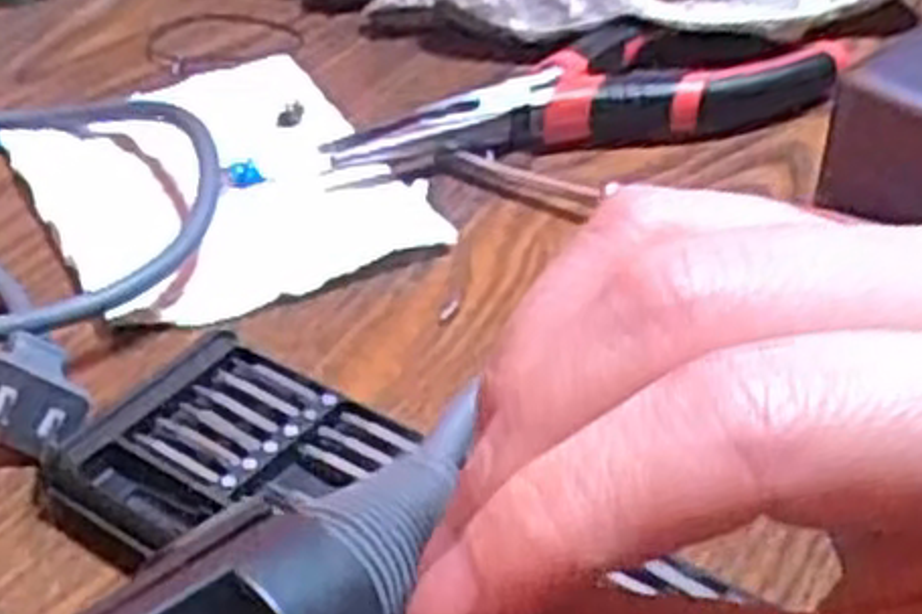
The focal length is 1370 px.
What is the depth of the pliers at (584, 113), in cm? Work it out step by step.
Opposite edges: (322, 146), (835, 82)
Physical size across the view: about 15.9 cm
Size in pixels = sqrt((835 - 322)^2 + (146 - 82)^2) = 517 px
Depth = focal length * physical size / size in pixels = 1370 * 15.9 / 517 = 42.1 cm
